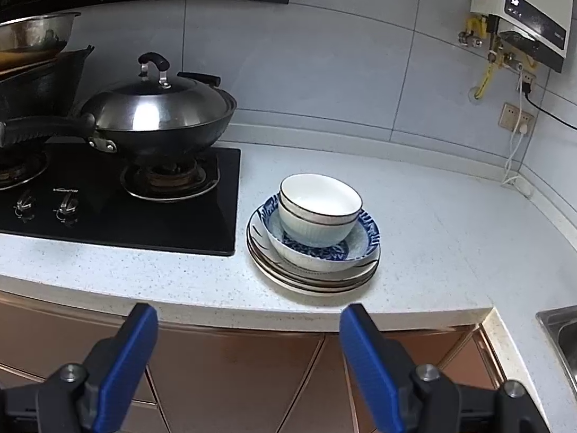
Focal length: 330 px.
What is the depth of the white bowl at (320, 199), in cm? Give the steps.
Real size ≈ 11.1 cm
Opposite edges: (280, 191), (361, 208)
Size in pixels = √((361 - 280)² + (208 - 191)²) = 83 px
Distance from the camera = focal length × real size / size in pixels = 330 × 11.1 / 83 = 44.1 cm
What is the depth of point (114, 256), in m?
0.452
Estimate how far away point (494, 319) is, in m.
0.412
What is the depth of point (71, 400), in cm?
6.1
